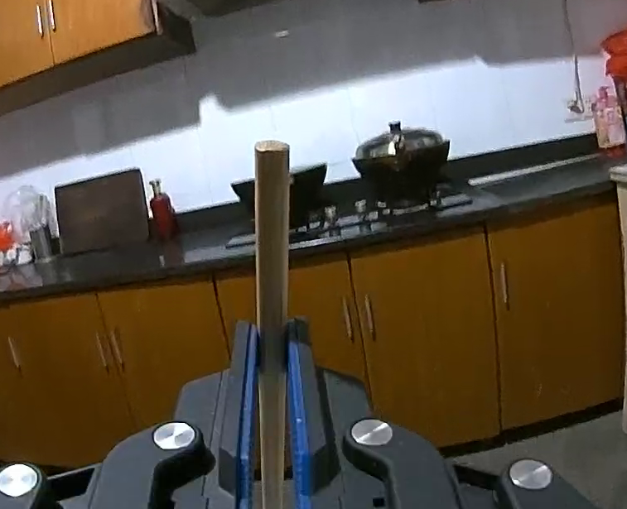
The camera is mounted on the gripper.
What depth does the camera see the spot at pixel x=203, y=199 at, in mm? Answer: 1962
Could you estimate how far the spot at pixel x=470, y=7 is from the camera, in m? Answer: 1.730
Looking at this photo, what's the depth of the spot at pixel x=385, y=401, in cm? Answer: 146.4
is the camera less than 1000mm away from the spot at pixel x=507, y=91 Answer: No
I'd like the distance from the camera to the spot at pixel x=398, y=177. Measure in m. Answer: 1.553
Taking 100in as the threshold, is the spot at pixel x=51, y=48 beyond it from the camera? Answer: No
